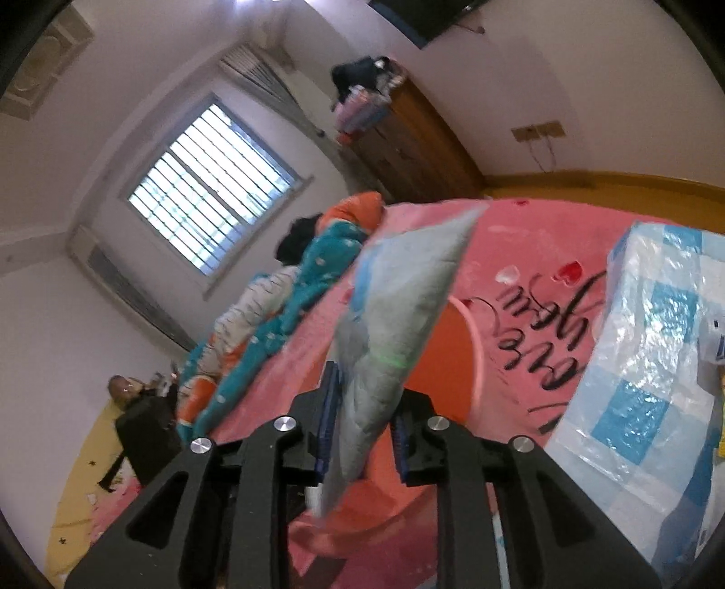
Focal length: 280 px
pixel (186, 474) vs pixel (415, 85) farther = pixel (415, 85)
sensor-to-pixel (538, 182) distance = 1.3 meters
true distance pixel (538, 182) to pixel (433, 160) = 0.7 meters
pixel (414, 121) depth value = 1.5 meters
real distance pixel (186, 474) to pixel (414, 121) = 1.9 meters
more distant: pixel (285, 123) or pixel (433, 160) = pixel (285, 123)
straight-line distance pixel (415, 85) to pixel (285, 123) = 1.4 meters
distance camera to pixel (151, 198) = 2.1 meters
